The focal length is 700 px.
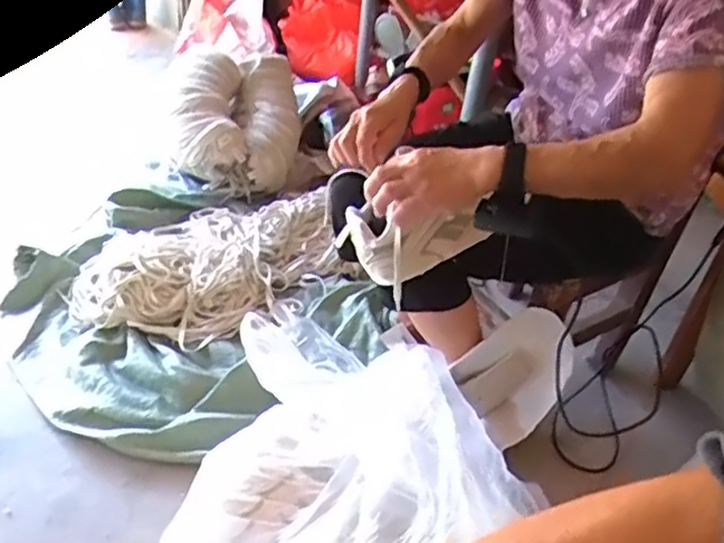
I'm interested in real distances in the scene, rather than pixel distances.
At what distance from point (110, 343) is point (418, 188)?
0.606 meters

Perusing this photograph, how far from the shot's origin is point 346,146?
834 mm

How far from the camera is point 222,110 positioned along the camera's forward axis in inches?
54.11

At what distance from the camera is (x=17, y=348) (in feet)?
3.574

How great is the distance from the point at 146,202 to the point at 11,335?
1.136 feet

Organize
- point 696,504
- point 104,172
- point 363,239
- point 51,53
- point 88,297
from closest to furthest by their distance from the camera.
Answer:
point 696,504 → point 363,239 → point 88,297 → point 104,172 → point 51,53

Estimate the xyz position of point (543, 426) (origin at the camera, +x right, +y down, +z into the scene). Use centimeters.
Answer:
(24.3, 20.7, 93.8)

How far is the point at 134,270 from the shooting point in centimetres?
112.9

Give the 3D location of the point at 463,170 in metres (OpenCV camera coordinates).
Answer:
(0.104, -0.104, 0.723)

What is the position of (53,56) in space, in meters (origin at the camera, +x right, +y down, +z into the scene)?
(-0.931, -0.648, 2.115)

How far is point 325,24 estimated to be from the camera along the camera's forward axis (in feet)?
5.707

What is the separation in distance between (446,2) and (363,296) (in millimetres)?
830

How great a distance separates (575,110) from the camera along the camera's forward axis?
796 mm

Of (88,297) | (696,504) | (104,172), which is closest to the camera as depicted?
(696,504)

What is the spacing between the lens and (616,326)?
0.931 metres

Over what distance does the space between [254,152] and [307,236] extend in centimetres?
22.1

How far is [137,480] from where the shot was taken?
0.938 metres

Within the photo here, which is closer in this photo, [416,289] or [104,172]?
[416,289]

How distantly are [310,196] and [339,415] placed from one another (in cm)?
58.4

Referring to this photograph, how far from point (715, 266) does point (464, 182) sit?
28.1 cm

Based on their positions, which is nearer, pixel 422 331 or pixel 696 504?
pixel 696 504

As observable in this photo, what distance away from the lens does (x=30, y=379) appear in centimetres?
104.6
